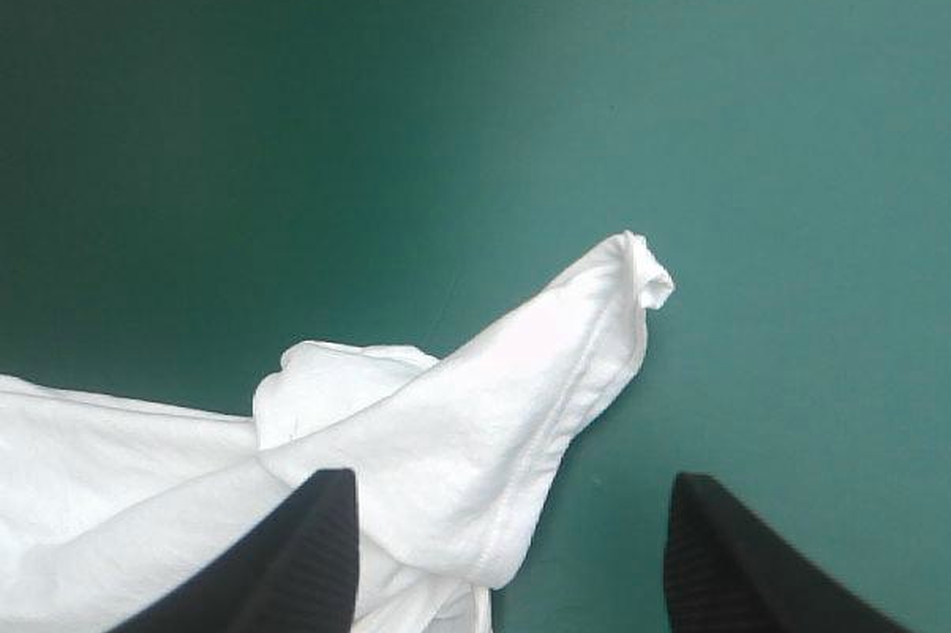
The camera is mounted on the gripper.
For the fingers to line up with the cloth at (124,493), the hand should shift 0.191 m to the left.
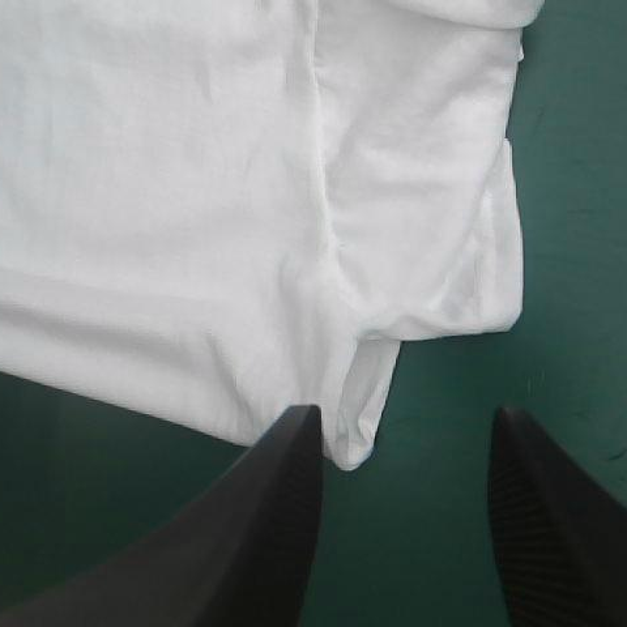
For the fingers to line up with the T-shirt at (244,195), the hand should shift 0.071 m to the left.
